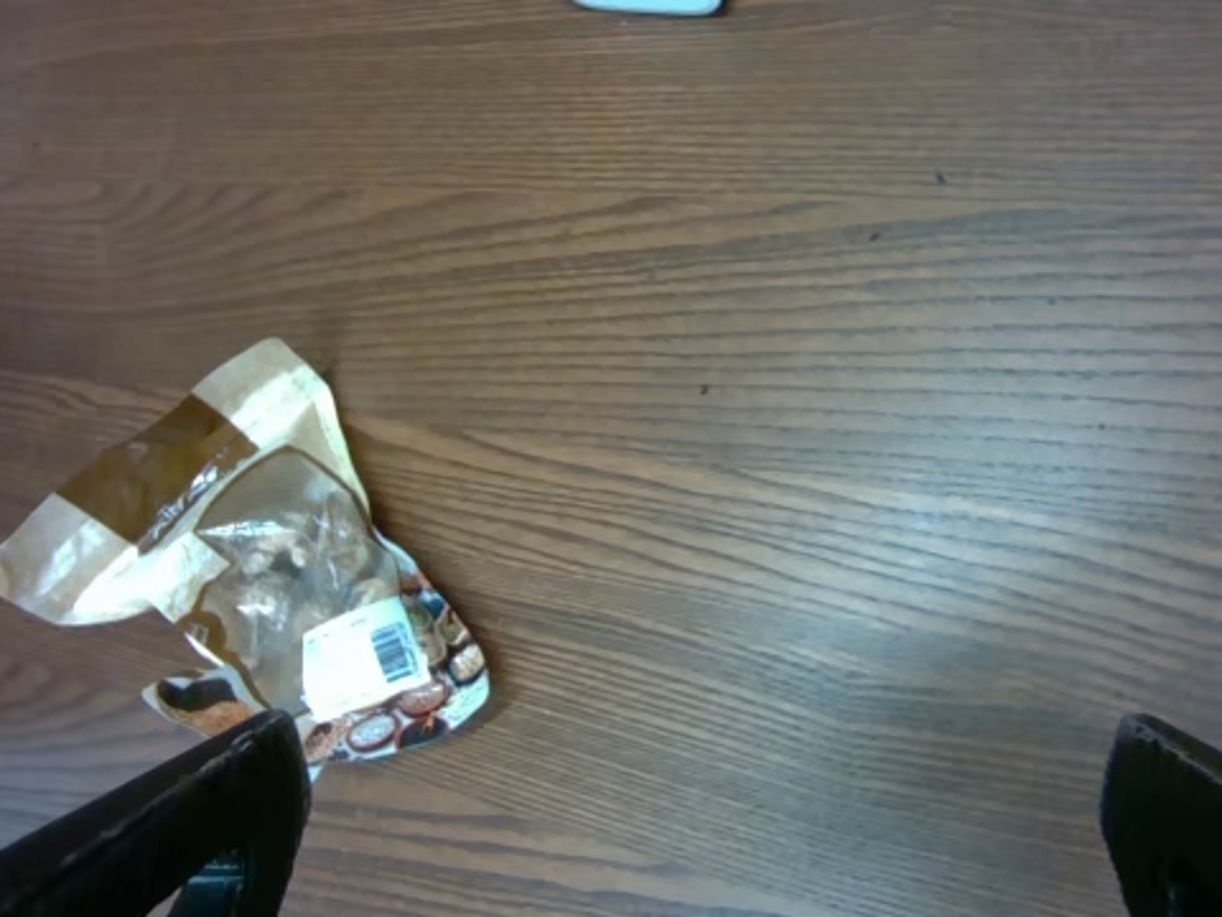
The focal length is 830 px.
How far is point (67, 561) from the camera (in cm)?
36.1
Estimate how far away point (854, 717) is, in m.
0.322
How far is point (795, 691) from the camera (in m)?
0.330
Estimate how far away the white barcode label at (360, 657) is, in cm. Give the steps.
Actual size ≈ 5.1 cm
Edge pixels: (304, 679), (413, 638)
Apparent size = sqrt((413 - 304)^2 + (679 - 638)^2) = 116 px
Distance = focal length * actual size / apparent size = 830 * 5.1 / 116 = 36.5 cm
